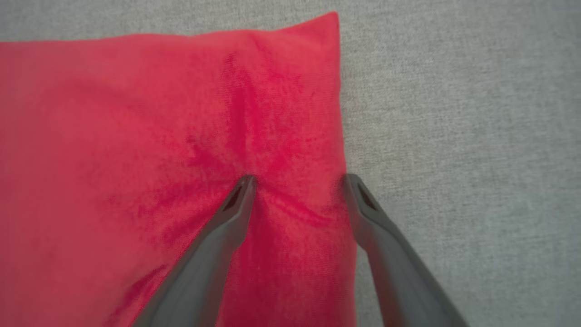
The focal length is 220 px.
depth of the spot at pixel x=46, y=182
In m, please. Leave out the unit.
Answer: 0.115
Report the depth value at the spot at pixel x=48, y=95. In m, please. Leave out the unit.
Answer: 0.119
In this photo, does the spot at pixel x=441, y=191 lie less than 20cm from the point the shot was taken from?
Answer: yes
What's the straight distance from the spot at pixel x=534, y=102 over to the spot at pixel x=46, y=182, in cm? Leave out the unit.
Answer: 25.3
